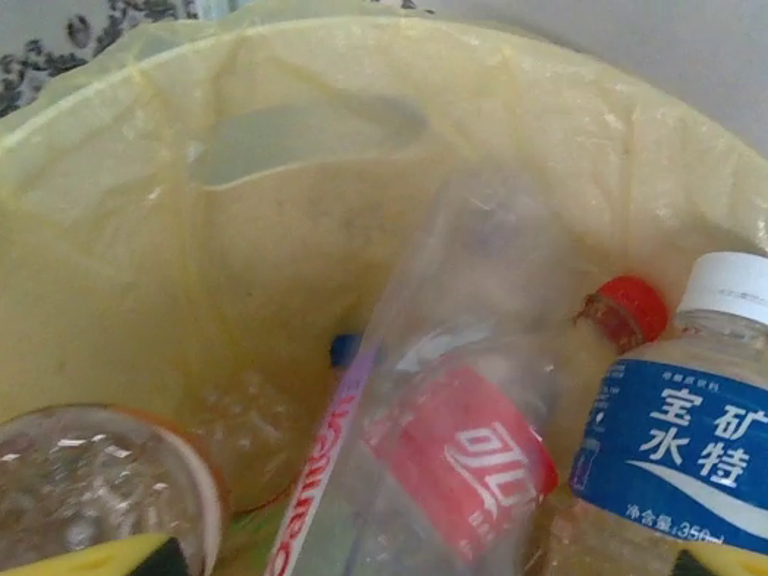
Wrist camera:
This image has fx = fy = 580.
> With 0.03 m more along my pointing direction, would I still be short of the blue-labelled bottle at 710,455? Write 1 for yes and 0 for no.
1
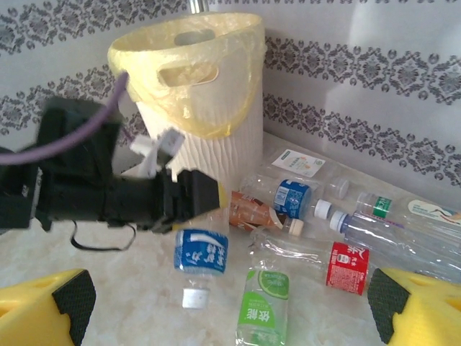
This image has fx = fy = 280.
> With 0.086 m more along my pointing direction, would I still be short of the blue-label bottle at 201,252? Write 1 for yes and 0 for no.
1
